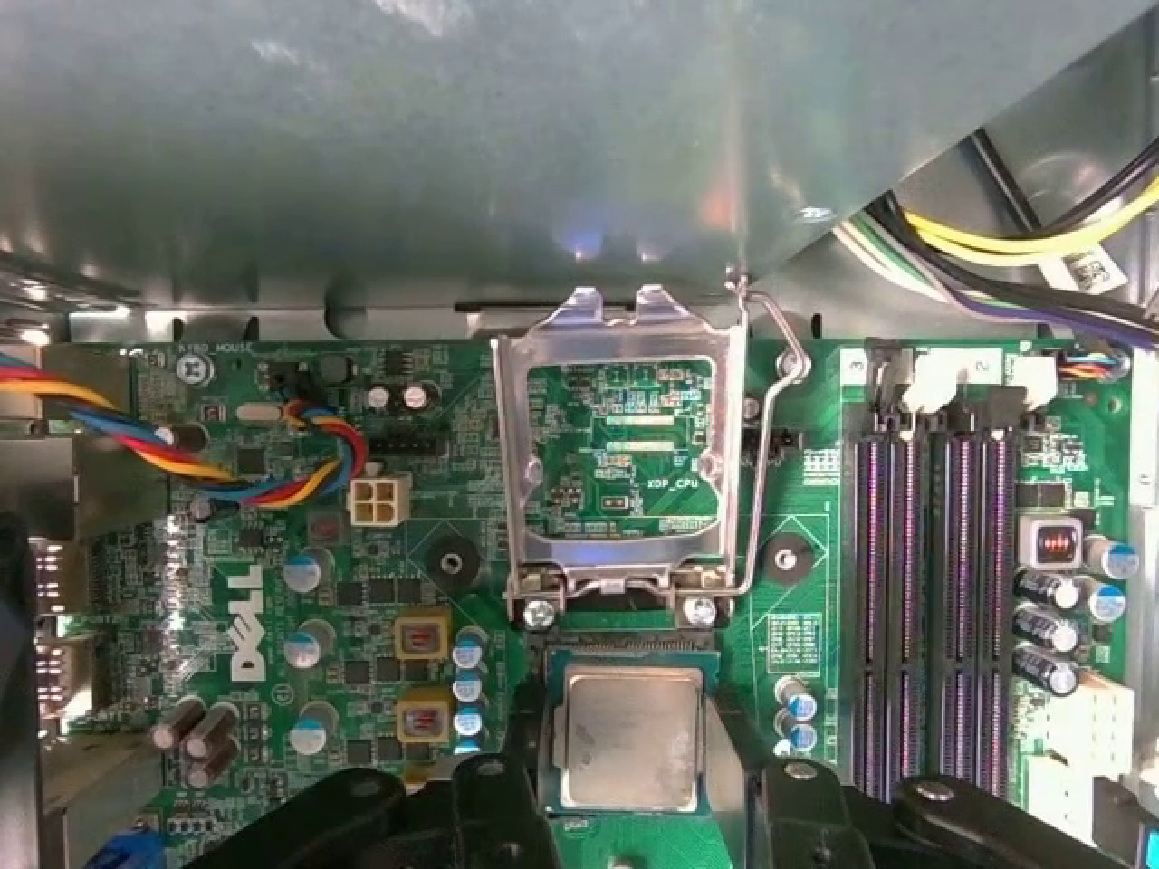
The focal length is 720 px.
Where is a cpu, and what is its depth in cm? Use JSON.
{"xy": [632, 734], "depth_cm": 15.6}
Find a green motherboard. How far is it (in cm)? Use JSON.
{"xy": [274, 545], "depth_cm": 15.8}
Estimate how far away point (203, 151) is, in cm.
6.5
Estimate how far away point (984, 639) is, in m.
0.157
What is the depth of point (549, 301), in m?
0.159
